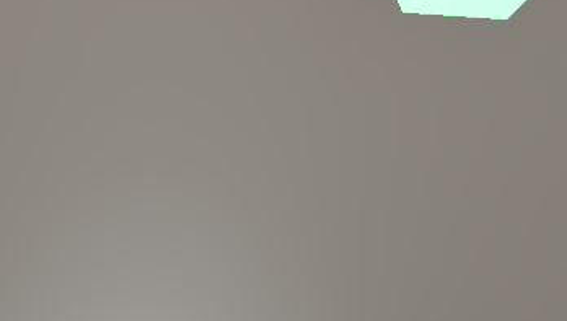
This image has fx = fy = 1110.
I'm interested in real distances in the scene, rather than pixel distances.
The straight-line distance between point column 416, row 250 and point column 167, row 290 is 6.2 centimetres.
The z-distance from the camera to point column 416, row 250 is 26.5 centimetres.
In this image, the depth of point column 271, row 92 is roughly 23.2 centimetres.
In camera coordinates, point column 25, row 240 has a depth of 26.3 centimetres.
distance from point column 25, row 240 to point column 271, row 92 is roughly 7.4 centimetres
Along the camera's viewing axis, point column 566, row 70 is 22.9 centimetres out.
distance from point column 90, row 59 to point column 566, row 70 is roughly 9.7 centimetres
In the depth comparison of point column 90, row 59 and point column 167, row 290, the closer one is point column 90, row 59.
